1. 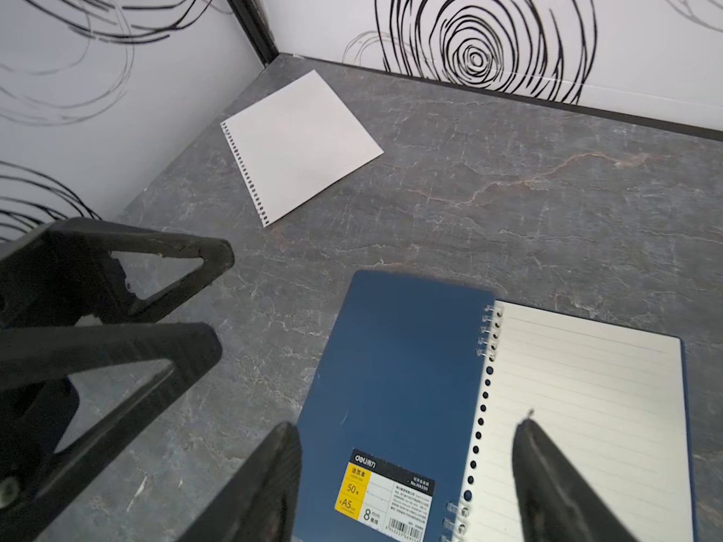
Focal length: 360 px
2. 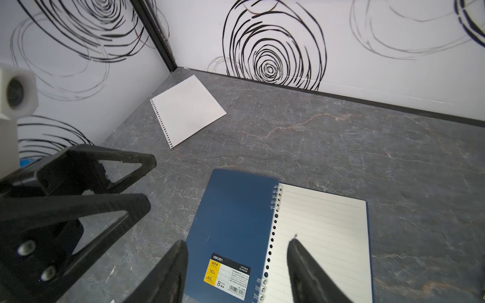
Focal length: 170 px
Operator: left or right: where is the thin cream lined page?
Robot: Right.
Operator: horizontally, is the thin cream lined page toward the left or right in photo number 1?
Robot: Right.
